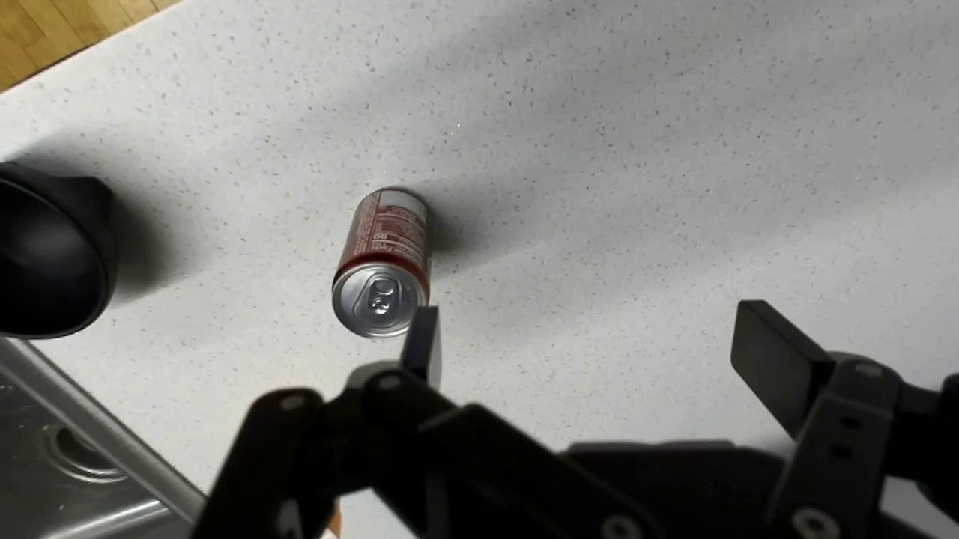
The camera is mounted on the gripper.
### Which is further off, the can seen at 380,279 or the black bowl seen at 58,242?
black bowl

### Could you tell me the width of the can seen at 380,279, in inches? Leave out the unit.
2.0

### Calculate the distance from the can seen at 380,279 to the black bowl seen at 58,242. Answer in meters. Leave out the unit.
0.241

